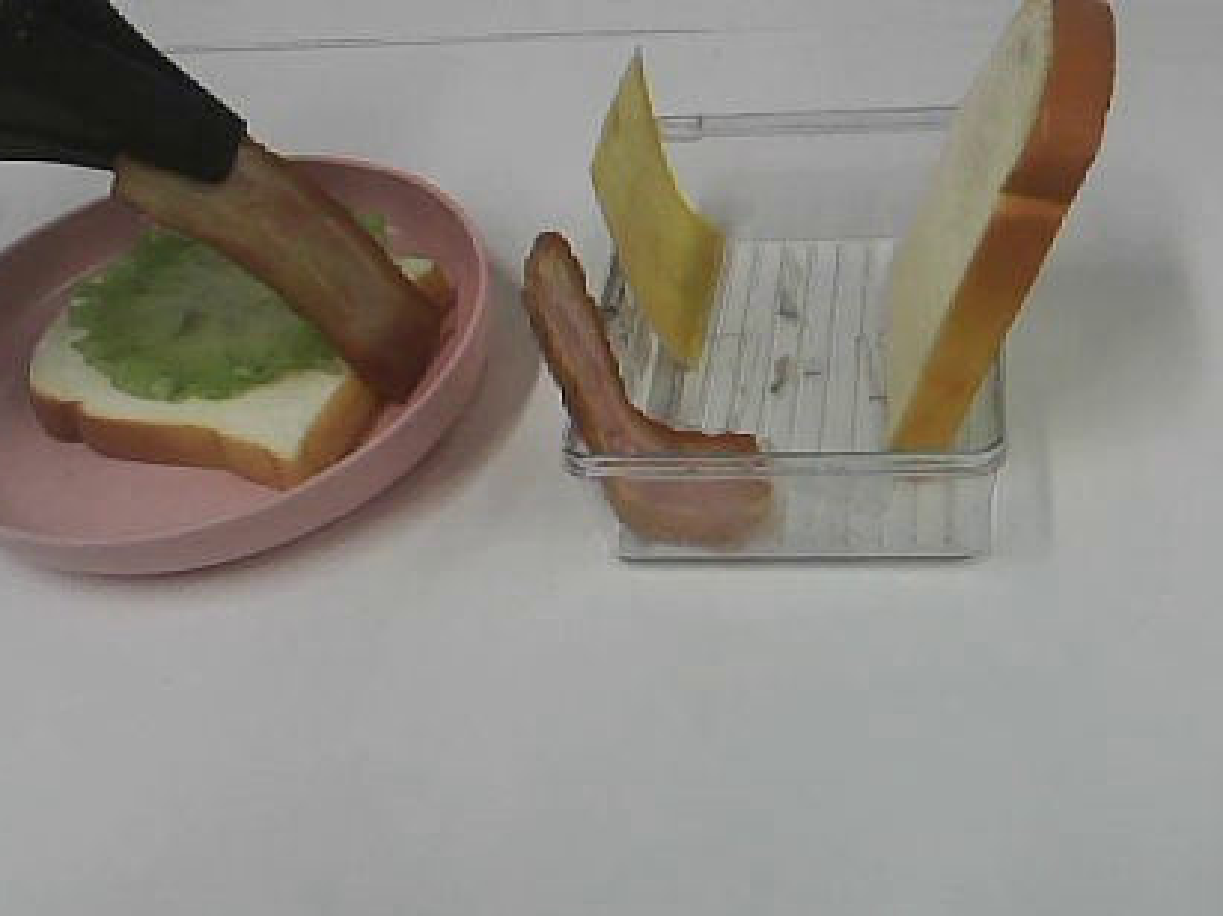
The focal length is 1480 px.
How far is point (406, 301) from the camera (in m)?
0.529
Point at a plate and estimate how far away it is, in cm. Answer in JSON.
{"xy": [69, 507], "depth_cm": 51.0}
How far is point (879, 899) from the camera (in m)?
0.396
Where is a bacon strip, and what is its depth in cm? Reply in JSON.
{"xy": [269, 215], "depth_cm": 47.5}
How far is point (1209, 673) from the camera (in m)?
0.436
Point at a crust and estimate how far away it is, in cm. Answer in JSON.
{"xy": [1069, 126], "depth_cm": 40.6}
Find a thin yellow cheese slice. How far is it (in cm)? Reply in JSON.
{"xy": [665, 239], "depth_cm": 53.8}
